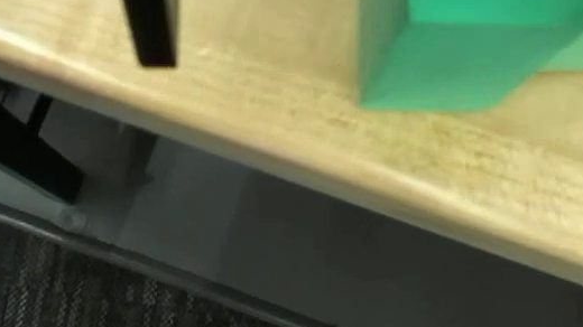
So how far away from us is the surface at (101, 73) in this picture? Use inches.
around 9.6 inches
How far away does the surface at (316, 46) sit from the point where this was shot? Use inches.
around 9.9 inches
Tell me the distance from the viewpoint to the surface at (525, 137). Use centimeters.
around 25.2 centimeters
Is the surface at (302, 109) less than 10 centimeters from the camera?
no
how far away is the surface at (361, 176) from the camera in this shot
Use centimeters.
around 24.8 centimeters
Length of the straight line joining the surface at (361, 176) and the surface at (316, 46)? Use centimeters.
around 4.2 centimeters
